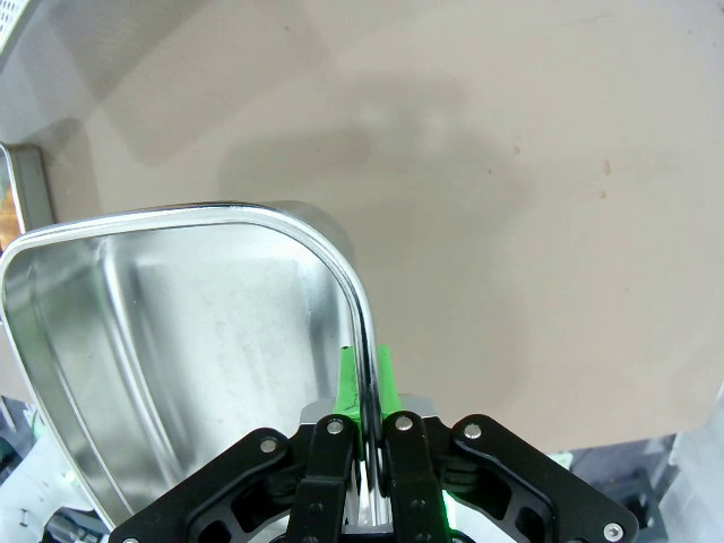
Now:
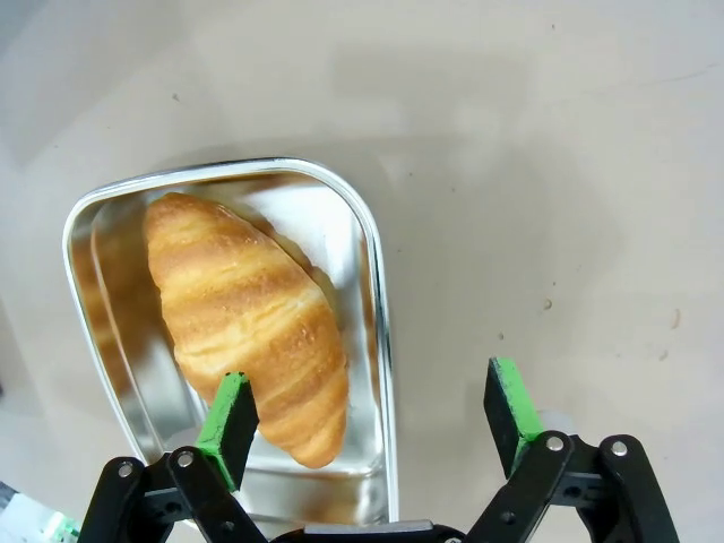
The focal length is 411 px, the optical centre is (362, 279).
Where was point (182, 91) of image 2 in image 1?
[291, 24]
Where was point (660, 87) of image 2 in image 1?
[573, 25]
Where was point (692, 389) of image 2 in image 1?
[634, 228]
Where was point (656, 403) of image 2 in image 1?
[607, 234]
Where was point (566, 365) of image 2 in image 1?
[534, 195]
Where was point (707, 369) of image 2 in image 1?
[642, 212]
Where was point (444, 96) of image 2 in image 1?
[446, 31]
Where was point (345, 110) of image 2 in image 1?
[392, 37]
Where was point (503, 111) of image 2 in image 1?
[480, 39]
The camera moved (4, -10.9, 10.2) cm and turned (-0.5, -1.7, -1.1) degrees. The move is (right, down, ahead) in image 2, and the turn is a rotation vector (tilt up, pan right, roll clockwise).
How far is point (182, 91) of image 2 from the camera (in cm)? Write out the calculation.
Same point in image 1: (291, 24)
Lens distortion: too large to triangulate
Depth by eye ≈ 15.9 cm
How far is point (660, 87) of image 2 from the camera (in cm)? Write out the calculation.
Same point in image 1: (573, 25)
Lens distortion: too large to triangulate
Depth by eye ≈ 13.4 cm
